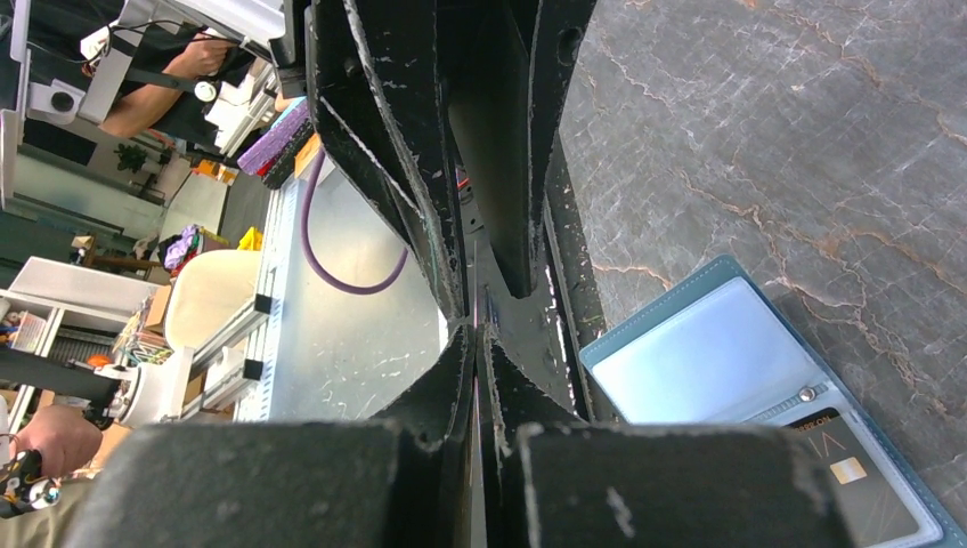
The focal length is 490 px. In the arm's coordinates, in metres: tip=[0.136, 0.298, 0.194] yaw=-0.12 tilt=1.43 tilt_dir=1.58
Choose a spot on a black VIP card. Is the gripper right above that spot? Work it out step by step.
Black VIP card: at (880, 522)
Where the gripper would land: (706, 423)
Offset right in the picture ≈ 0.065 m
Offset up in the picture ≈ -0.051 m
Picture right, in the arm's axes = (cos(yaw), sin(yaw)) = (cos(-0.12), sin(-0.12)) = (0.993, -0.120)
Picture up, in the arm's axes = (-sin(yaw), cos(yaw)) = (0.120, 0.993)
Move = offset right × picture right + offset up × picture up = 0.065 × (0.993, -0.120) + (-0.051) × (0.120, 0.993) = (0.058, -0.058) m
Goal = tip + move = (0.136, 0.298) + (0.058, -0.058) = (0.194, 0.240) m
Distance to move = √(0.058² + (-0.058)²) = 0.082 m
Lined up (within 0.02 m)? 0.082 ≥ 0.02, so no
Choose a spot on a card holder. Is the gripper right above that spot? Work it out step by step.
Card holder: at (706, 360)
Where the gripper would land: (706, 423)
Offset right in the picture ≈ 0.017 m
Offset up in the picture ≈ 0.024 m
Picture right, in the arm's axes = (cos(yaw), sin(yaw)) = (cos(-0.12), sin(-0.12)) = (0.993, -0.120)
Picture up, in the arm's axes = (-sin(yaw), cos(yaw)) = (0.120, 0.993)
Move = offset right × picture right + offset up × picture up = 0.017 × (0.993, -0.120) + 0.024 × (0.120, 0.993) = (0.020, 0.022) m
Goal = tip + move = (0.136, 0.298) + (0.020, 0.022) = (0.156, 0.320) m
Distance to move = √(0.020² + 0.022²) = 0.030 m
Lined up (within 0.02 m)? 0.030 ≥ 0.02, so no
